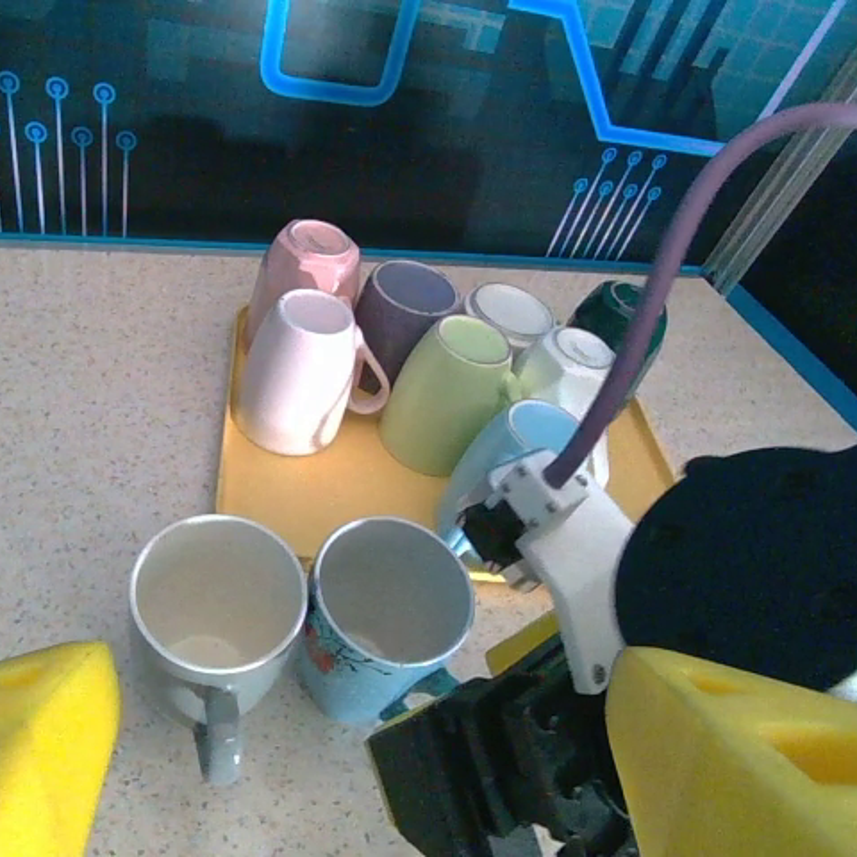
Suppose the blue mug located at <384, 616> gets towed away from the pale grey mug located at <215, 622>. Which side of the blue mug located at <384, 616> is at the front, right or left?
Right.

From the camera's view, does putting your hand on the right side of the blue mug located at <384, 616> and pushing move the blue mug located at <384, 616> toward the pale grey mug located at <215, 622>?
Yes.

